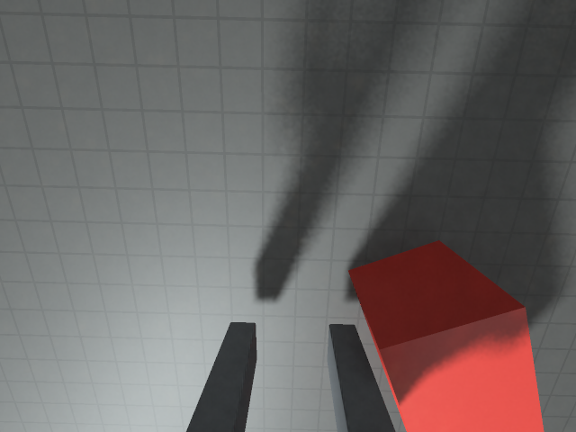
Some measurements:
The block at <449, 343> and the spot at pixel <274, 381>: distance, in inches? 3.1 in
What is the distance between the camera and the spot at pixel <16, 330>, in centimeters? 11.0 cm
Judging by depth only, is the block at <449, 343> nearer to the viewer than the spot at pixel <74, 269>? yes
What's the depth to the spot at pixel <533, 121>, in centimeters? 8.4 cm
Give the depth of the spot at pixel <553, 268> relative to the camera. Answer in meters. 0.099 m
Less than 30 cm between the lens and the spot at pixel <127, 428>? yes
